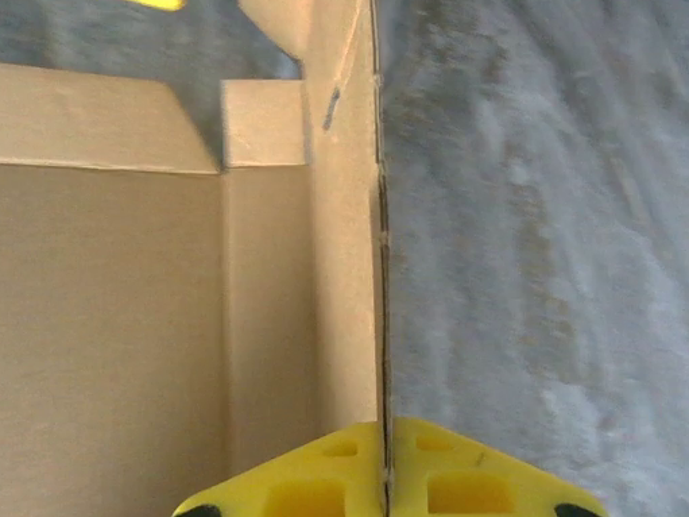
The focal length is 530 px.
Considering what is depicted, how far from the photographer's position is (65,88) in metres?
0.226

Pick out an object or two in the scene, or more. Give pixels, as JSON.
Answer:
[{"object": "thin upright wall", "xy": [344, 261]}]

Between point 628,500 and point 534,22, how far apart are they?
1.000 ft

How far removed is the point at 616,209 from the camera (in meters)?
0.335

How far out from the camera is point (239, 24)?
0.867ft

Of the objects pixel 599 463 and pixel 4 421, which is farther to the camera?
pixel 599 463

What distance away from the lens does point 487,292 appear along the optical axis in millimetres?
291

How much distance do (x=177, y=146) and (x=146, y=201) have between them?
0.094 feet

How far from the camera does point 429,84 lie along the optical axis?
0.298 metres

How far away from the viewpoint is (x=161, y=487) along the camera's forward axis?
22.2cm

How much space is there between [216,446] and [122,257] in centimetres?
8.9

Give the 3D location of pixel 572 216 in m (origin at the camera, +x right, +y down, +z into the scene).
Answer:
(0.143, -0.026, 0.320)

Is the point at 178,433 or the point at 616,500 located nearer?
the point at 178,433

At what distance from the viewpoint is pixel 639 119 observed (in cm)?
35.6

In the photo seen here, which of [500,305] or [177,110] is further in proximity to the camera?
[500,305]

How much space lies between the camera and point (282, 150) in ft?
0.813

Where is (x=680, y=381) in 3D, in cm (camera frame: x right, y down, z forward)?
(22.1, 8.1, 33.2)

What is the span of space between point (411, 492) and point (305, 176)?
19.6 centimetres
